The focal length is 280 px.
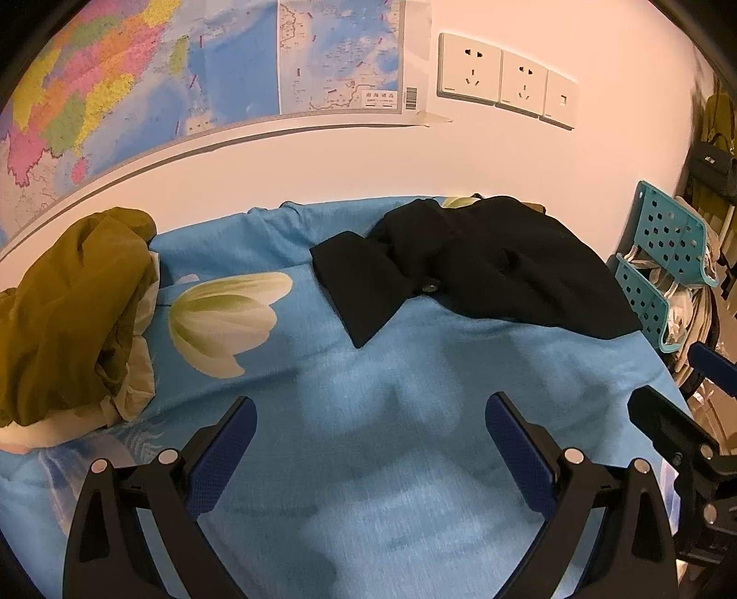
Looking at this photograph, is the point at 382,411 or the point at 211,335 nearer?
the point at 382,411

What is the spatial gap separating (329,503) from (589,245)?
655 millimetres

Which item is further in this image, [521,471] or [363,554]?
[363,554]

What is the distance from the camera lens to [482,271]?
21.8 centimetres

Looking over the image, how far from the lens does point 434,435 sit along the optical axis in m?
0.173

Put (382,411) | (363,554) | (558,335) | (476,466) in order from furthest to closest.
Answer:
(558,335), (382,411), (476,466), (363,554)

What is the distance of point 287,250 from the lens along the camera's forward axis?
1.059 ft

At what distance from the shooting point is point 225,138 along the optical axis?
23.1 centimetres

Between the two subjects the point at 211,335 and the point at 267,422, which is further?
the point at 211,335

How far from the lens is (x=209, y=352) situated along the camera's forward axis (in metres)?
0.218

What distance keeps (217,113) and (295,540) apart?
371 mm

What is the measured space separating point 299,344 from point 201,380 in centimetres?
9.0

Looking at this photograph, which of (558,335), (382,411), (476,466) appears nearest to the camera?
(476,466)

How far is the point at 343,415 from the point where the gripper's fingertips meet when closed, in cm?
6.6

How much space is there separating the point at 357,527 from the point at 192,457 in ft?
0.369

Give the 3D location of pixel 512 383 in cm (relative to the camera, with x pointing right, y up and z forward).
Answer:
(11.4, -5.3, 19.7)

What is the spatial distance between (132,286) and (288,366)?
0.147 metres

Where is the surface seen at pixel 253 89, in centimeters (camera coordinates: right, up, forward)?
(-11.6, 23.1, 20.2)

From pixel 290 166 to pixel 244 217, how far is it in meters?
0.079

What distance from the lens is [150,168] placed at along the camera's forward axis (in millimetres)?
222

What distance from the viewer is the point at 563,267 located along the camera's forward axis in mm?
235

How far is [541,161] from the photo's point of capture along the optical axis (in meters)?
0.319

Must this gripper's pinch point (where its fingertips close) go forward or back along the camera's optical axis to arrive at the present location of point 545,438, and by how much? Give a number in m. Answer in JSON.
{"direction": "back", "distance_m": 0.051}

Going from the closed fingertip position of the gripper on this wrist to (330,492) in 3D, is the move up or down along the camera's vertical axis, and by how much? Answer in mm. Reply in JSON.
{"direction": "down", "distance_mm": 72}

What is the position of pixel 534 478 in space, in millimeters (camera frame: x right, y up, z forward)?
(56, -55, 71)

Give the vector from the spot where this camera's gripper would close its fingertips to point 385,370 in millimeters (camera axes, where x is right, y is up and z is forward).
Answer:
(14, -6, 80)

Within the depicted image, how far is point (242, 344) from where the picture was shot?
226 mm
